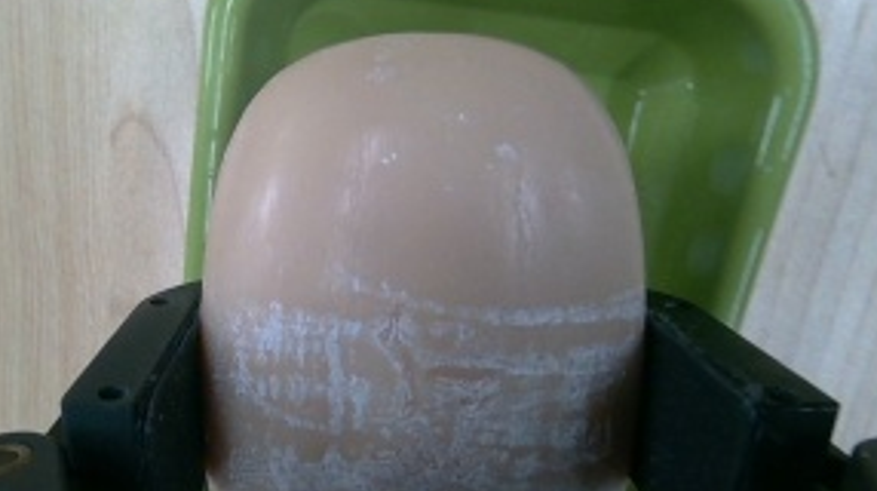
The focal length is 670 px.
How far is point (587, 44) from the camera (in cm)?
11.2
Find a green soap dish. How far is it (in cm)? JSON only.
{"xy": [679, 29], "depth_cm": 10.4}
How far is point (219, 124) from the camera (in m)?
0.104
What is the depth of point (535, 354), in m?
0.068
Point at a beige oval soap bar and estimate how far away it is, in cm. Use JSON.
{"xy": [427, 283], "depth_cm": 6.5}
